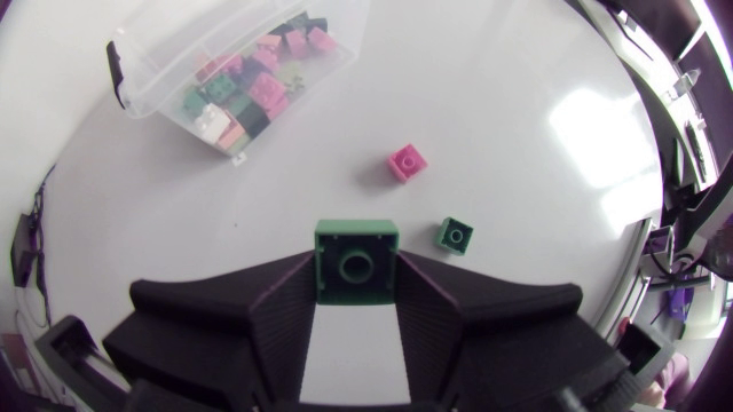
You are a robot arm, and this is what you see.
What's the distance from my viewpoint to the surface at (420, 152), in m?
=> 0.299 m
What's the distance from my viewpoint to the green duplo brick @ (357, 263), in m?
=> 0.099 m
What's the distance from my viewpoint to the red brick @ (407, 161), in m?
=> 0.279 m
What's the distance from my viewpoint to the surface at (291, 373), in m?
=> 0.063 m
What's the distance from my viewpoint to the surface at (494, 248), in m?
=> 0.267 m
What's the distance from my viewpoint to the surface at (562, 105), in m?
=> 0.330 m
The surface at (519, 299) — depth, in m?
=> 0.043 m
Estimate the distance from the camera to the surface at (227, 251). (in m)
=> 0.265 m
